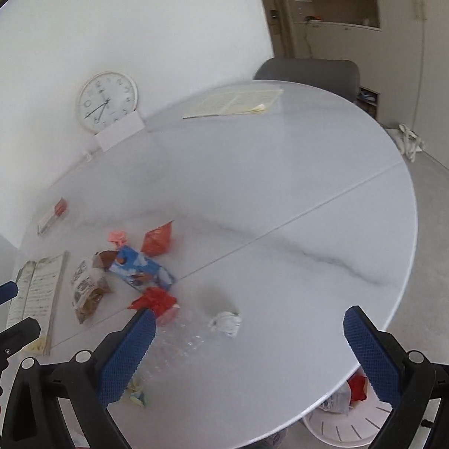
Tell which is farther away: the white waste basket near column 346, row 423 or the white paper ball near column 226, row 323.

The white waste basket.

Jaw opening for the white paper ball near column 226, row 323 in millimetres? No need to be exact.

35 millimetres.

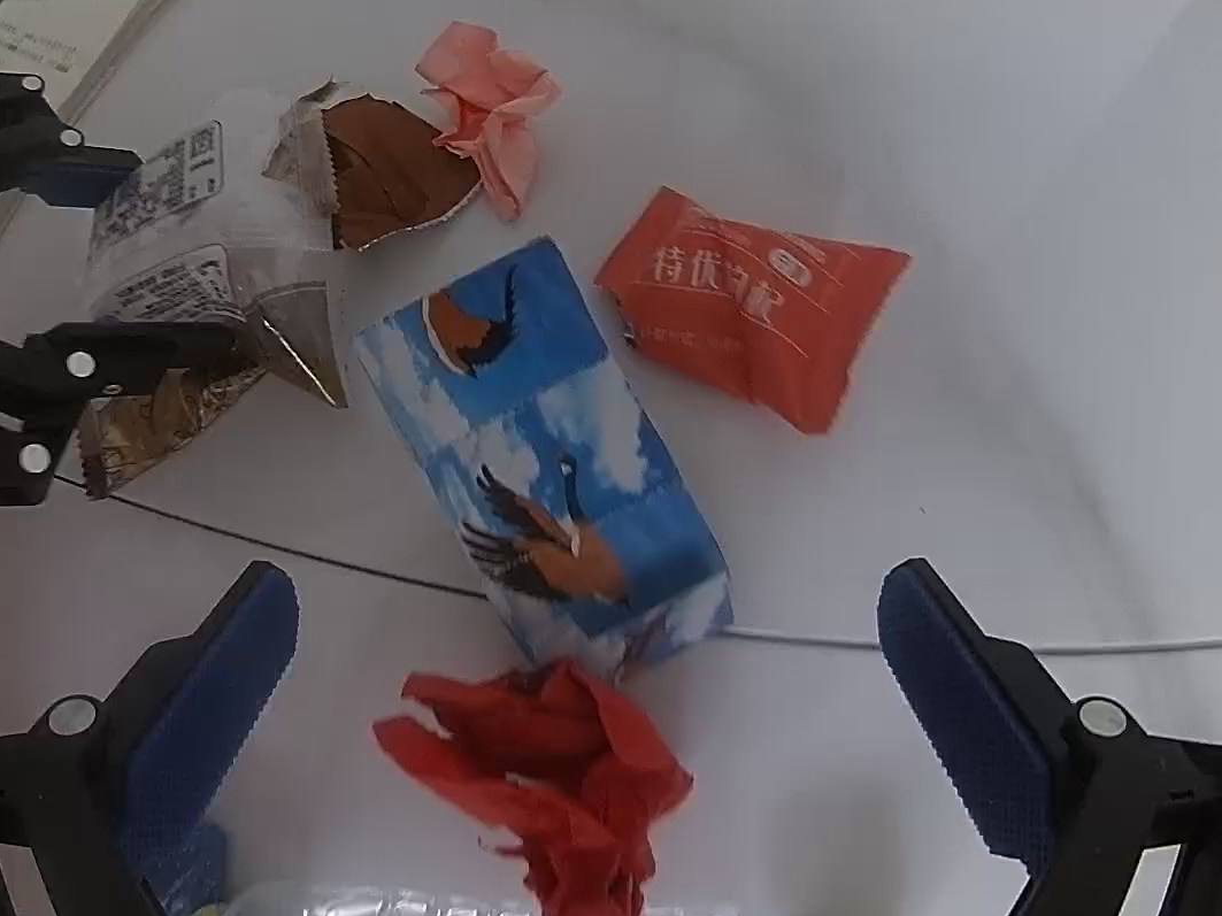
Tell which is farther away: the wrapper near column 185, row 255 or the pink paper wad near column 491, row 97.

The pink paper wad.

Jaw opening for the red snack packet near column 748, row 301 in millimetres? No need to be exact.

43 millimetres.

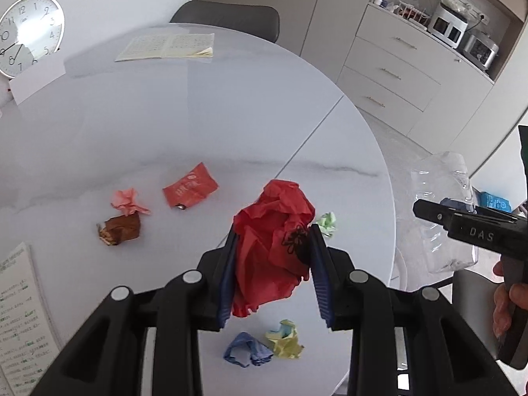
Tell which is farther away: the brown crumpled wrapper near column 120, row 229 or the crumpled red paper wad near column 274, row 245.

The brown crumpled wrapper.

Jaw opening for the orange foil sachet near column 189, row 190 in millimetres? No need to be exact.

43 millimetres.

